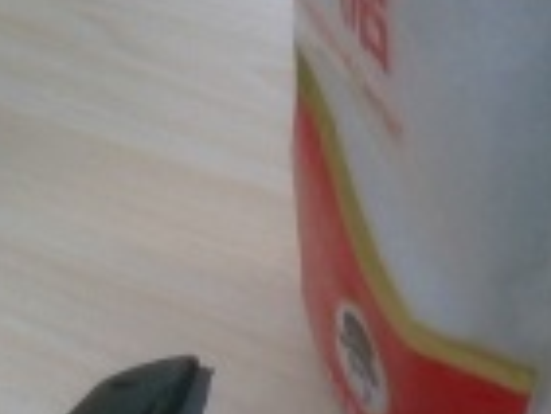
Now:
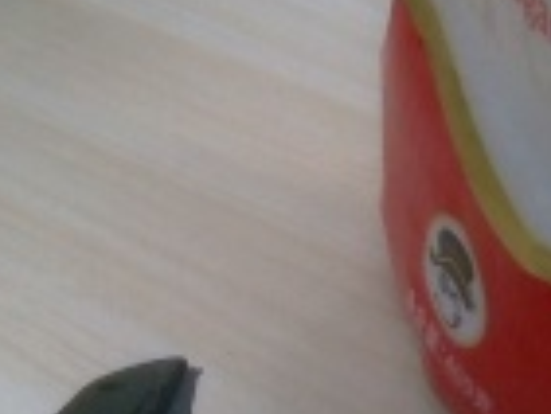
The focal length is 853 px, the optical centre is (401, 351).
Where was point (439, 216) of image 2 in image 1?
[342, 301]
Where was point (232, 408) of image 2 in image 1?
out of view
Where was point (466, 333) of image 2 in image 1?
[376, 408]
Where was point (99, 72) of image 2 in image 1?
[44, 182]
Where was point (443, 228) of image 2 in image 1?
[346, 312]
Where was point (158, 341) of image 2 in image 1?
out of view
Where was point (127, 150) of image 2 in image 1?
[69, 255]
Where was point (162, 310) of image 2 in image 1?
hidden
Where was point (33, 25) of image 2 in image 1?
out of view
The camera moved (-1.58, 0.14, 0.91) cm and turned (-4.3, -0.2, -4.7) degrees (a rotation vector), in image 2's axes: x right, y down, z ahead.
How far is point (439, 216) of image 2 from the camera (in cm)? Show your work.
In image 1: (342, 301)
Lens distortion: small
Corrected for the turn = (342, 301) rotated by (4.3, 0.2, 4.7) degrees = (352, 232)
Parallax in x = 352 − 439 = -87 px
Pixels from centre = 352 − 401 = -49 px
Depth = (focal length × move right − pixels from centre × move ahead) ÷ parallax = (853 × (-1.58) − (-49) × 0.91) ÷ (-87) = (-1347.74 − (-44.59)) ÷ (-87) = -1303.15 ÷ (-87) = 15.0 cm
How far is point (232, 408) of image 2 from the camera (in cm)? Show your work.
In image 1: out of view, so can't triangulate
Depth ≈ 17.2 cm
